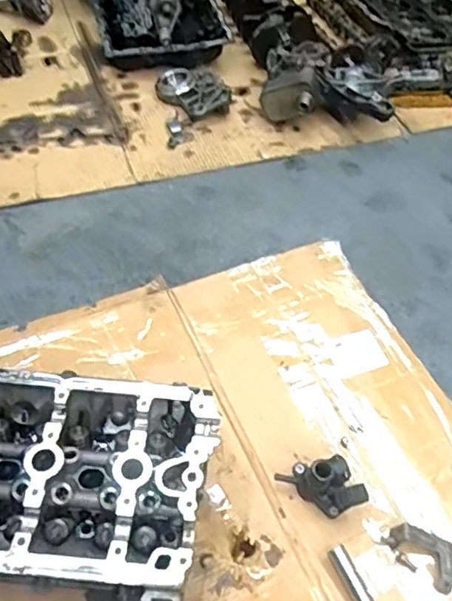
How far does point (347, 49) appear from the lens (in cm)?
125.8

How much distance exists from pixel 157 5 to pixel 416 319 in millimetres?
827

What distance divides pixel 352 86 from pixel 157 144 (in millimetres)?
418

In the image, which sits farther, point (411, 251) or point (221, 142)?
point (221, 142)

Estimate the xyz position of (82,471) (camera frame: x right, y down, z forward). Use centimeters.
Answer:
(-15.2, 18.1, 59.4)

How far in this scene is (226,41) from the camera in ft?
4.031

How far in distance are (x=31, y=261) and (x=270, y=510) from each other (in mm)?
540

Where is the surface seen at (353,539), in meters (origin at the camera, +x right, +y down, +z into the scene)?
(0.151, 0.284, 0.665)

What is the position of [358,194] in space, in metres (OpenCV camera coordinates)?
(0.248, -0.197, 1.054)

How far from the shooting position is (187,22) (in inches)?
49.03

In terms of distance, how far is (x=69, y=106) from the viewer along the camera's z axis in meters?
1.137

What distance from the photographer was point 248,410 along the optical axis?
2.503 feet

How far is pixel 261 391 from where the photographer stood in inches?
30.69

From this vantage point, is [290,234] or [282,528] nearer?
[282,528]

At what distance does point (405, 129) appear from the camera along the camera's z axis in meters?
1.196

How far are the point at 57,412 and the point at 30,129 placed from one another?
27.27 inches

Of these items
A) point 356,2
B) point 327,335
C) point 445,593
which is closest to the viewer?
point 445,593

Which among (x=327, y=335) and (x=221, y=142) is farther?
(x=221, y=142)

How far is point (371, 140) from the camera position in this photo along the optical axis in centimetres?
117.1

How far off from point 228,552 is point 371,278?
0.498m

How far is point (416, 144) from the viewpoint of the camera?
3.856ft

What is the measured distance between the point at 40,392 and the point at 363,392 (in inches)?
17.00

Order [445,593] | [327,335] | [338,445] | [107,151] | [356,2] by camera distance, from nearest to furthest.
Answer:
1. [445,593]
2. [338,445]
3. [327,335]
4. [107,151]
5. [356,2]
